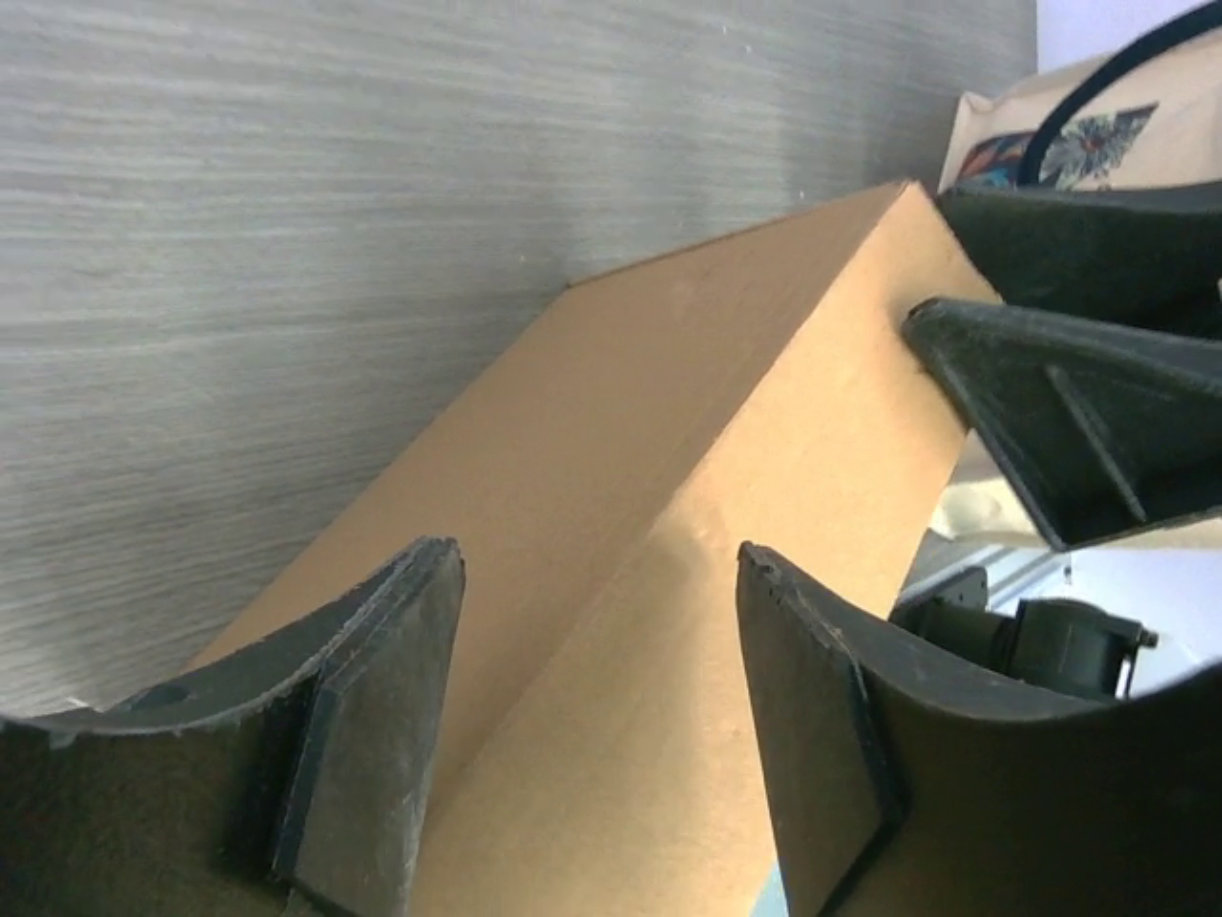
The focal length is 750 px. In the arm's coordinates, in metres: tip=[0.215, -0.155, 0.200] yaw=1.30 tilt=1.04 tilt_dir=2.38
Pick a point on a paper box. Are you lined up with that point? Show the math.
Paper box: pixel (711, 396)
Going straight down, the gripper lands at: (309, 504)
Gap right in the picture ≈ 0.050 m
Gap up in the picture ≈ 0.035 m
Picture right, in the arm's axes = (cos(yaw), sin(yaw)) = (cos(1.30), sin(1.30)) = (0.267, 0.964)
Picture up, in the arm's axes = (-sin(yaw), cos(yaw)) = (-0.964, 0.267)
Move = gap right × picture right + gap up × picture up = 0.050 × (0.267, 0.964) + 0.035 × (-0.964, 0.267) = (-0.020, 0.058) m
New position = tip + move = (0.215, -0.155) + (-0.020, 0.058) = (0.195, -0.097) m
Distance to move = √((-0.020)² + 0.058²) = 0.061 m
Lined up (within 0.02 m)? 0.061 ≥ 0.02, so no
